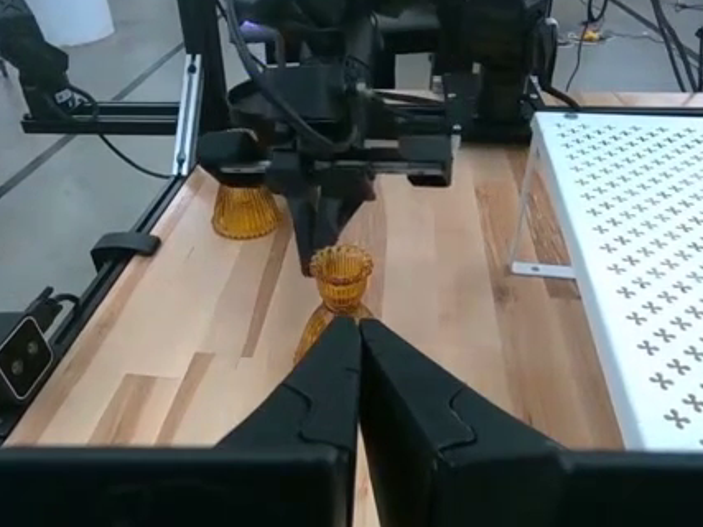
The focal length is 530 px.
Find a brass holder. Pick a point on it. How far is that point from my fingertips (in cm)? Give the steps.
Where the fingertips would meet: pixel (356, 338), depth ≈ 10.9 cm
Brass holder: pixel (246, 218), depth ≈ 50.9 cm
Ahead = object depth − fingertip depth = 50.9 − 10.9 = 40.0 cm
Right of the fingertips ≈ -6.7 cm
Down from the fingertips ≈ -4.7 cm
Total distance = √(ahead² + right² + down²) = √(40.0² + (-6.7)² + (-4.7)²) = 40.8 cm
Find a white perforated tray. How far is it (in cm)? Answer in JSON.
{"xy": [692, 196], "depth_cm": 27.3}
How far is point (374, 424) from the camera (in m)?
0.083
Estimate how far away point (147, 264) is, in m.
0.484
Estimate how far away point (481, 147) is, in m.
0.639
